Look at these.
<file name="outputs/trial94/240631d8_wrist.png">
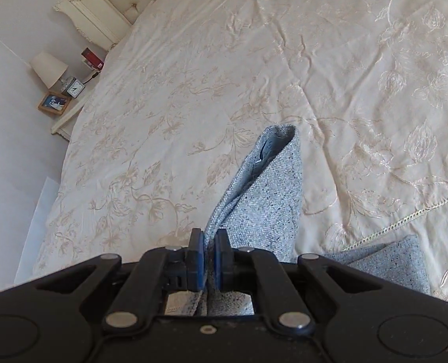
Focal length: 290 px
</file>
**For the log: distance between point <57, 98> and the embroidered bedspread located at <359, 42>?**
About 195.9 centimetres apart.

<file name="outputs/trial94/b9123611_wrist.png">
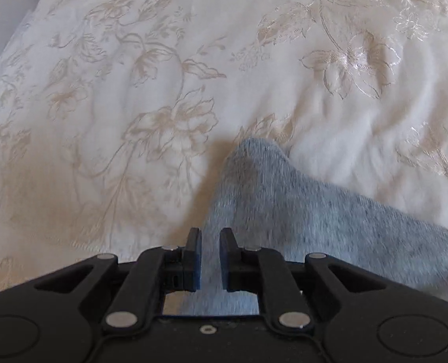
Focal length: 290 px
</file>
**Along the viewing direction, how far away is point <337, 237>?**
About 16.8 centimetres.

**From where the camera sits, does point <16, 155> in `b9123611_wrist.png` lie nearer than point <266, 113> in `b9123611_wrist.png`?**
No.

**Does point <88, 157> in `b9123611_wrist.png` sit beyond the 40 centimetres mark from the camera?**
No.

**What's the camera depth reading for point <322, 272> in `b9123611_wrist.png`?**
About 8.1 centimetres from the camera.

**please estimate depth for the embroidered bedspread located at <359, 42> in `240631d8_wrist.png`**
Depth: 48.1 centimetres.

